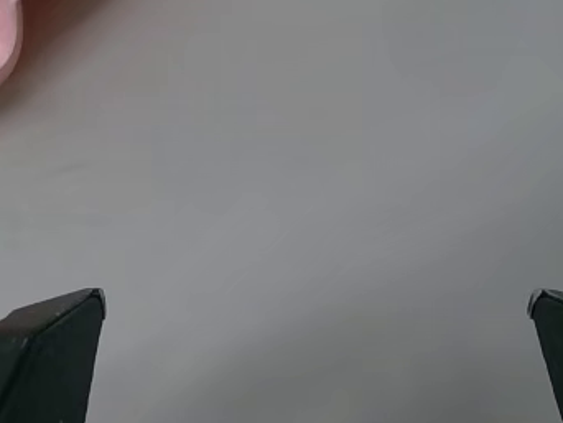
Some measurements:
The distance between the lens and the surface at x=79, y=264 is 0.16 metres.
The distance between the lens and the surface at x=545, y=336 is 0.10 metres.
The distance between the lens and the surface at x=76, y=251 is 0.16 metres.
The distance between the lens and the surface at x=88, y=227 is 0.16 metres.
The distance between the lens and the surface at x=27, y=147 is 0.17 metres.
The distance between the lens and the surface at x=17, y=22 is 0.17 metres.
